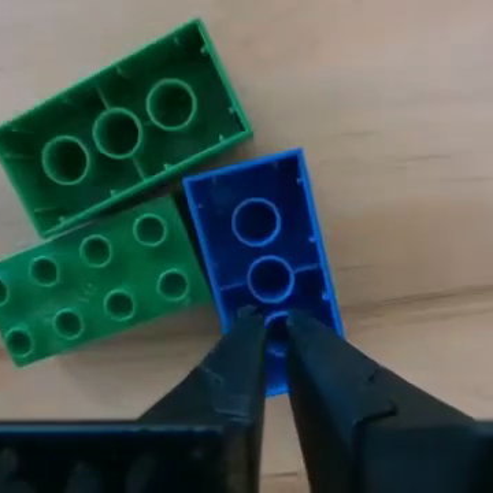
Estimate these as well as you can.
finger-to-blue block at column 275, row 308 gap ... 0.5 cm
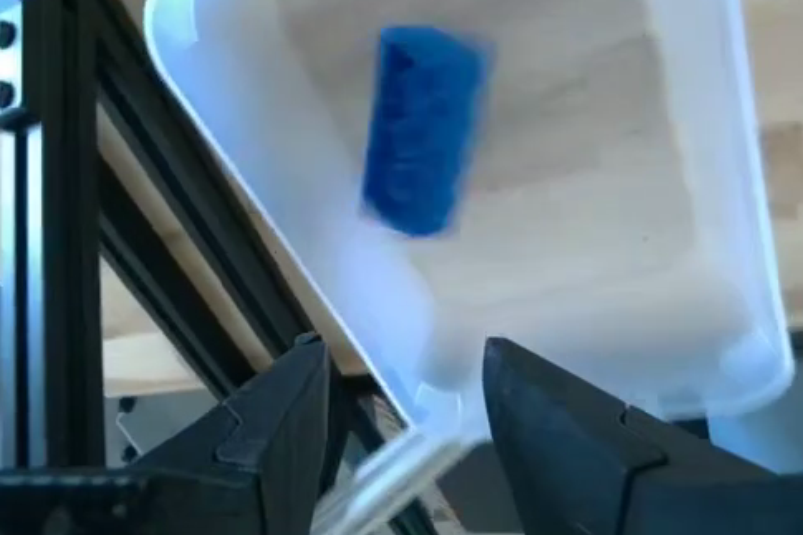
finger-to-blue block at column 419, row 128 gap ... 9.8 cm
